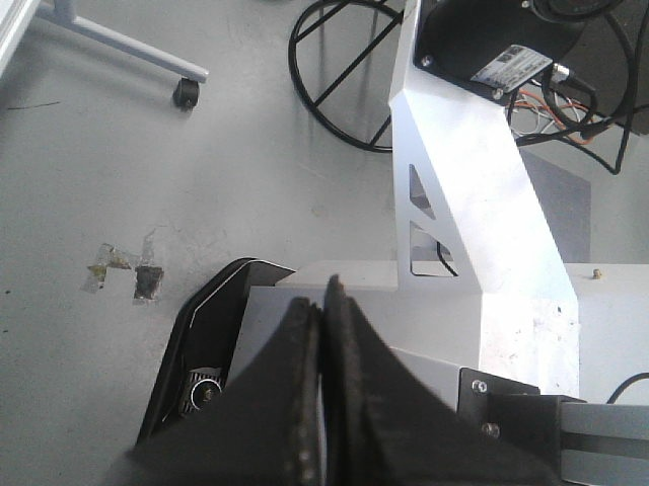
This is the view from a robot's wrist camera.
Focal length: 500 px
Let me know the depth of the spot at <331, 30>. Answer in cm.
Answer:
I'd estimate 140.0 cm.
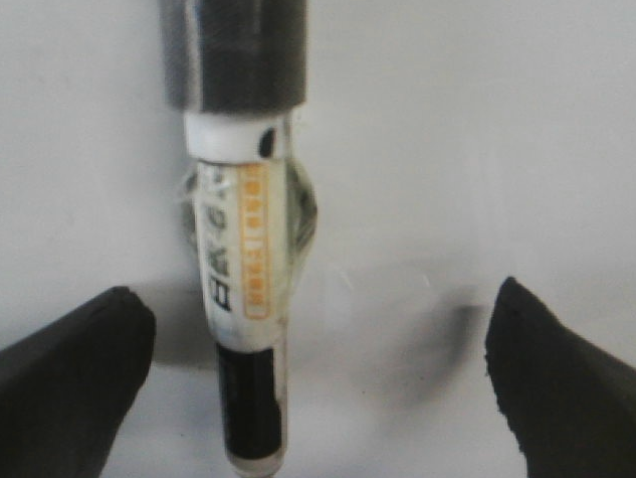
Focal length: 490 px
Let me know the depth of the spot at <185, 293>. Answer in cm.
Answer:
I'd estimate 12.1 cm.
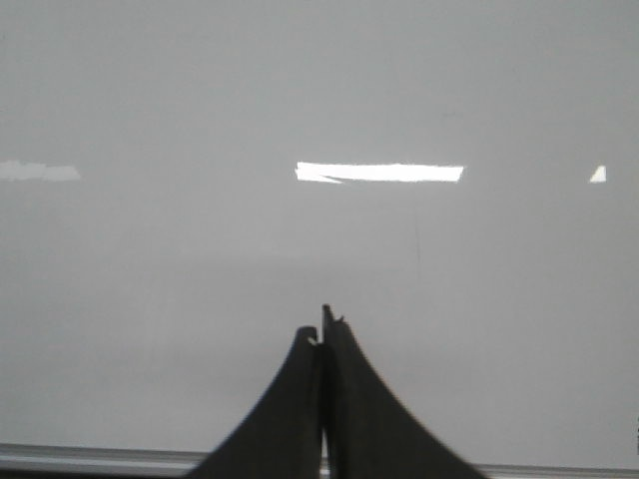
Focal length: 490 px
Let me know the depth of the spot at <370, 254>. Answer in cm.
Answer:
I'd estimate 34.6 cm.
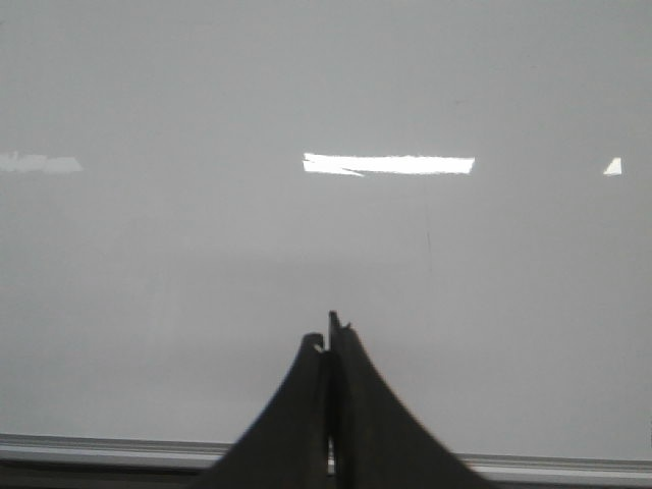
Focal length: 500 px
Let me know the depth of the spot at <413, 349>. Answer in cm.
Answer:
I'd estimate 33.7 cm.
